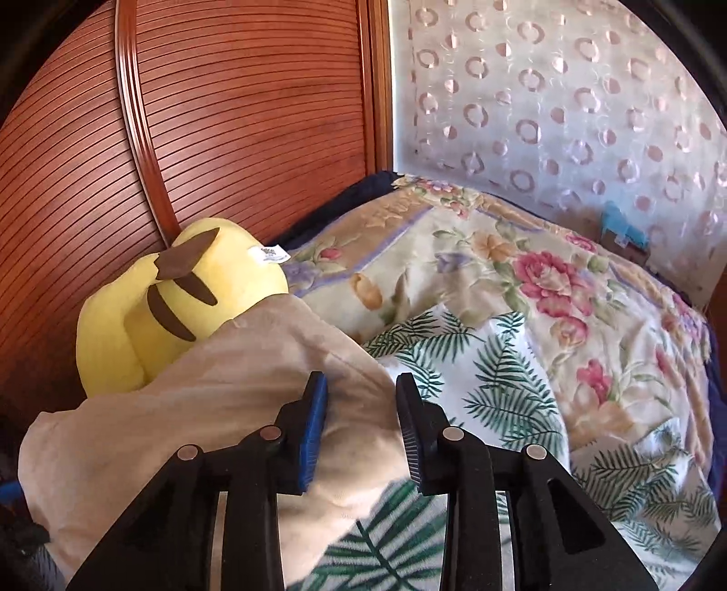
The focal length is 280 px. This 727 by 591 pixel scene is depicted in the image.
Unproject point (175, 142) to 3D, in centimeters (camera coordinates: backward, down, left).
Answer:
(-36.2, -31.2, 34.6)

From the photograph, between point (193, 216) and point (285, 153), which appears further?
point (285, 153)

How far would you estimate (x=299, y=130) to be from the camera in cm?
56.7

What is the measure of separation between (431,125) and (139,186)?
1.537m

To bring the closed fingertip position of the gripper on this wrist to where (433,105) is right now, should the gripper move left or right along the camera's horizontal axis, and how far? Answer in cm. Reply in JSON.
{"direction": "right", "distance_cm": 40.6}

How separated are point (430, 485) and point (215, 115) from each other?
2.047 feet

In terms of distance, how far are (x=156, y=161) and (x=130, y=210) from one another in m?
0.100

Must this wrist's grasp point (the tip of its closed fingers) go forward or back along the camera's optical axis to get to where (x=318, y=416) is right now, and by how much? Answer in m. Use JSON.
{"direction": "back", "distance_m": 0.037}

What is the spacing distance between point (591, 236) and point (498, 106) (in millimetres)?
832

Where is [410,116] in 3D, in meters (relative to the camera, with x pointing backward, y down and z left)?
(-1.374, -1.169, -0.289)

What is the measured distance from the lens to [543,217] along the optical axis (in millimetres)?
1223

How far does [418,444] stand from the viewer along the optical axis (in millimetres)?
74

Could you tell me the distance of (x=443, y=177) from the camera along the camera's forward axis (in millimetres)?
1503

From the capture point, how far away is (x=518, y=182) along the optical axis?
1.213 meters

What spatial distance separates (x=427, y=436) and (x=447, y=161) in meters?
1.698

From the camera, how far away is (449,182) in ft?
4.915

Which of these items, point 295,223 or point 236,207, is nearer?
point 236,207

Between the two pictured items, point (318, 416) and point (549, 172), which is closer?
point (318, 416)

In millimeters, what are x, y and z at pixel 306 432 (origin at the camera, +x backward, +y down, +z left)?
(-77, 36, 16)

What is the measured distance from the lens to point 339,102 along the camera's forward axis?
607 mm

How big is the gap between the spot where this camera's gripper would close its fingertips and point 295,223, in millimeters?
647

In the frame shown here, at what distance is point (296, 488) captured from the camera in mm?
63

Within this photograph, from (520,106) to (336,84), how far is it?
1.029 m

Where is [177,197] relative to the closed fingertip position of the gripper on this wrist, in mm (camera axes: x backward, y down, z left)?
(-293, -255, 355)

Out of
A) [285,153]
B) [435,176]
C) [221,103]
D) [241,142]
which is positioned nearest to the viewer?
[221,103]

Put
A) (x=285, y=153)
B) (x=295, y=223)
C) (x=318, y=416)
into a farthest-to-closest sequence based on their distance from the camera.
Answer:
(x=295, y=223) > (x=285, y=153) > (x=318, y=416)

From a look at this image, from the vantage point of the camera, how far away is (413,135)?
1449 millimetres
